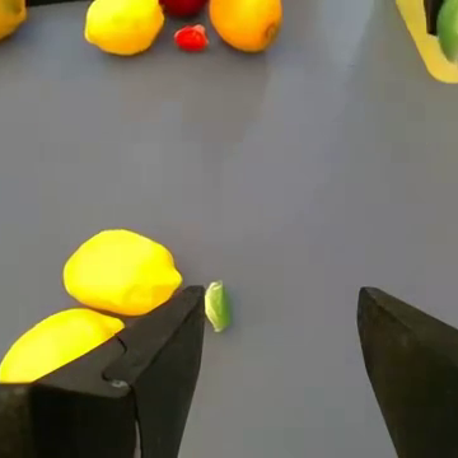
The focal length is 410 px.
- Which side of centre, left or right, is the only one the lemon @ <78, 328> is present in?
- Left
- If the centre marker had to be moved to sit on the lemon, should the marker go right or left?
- Left
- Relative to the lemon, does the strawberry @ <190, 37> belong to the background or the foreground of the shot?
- The background
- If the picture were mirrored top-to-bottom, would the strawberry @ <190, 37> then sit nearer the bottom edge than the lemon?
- Yes
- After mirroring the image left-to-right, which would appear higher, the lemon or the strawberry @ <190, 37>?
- The strawberry
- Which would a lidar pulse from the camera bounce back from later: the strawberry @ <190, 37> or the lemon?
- The strawberry
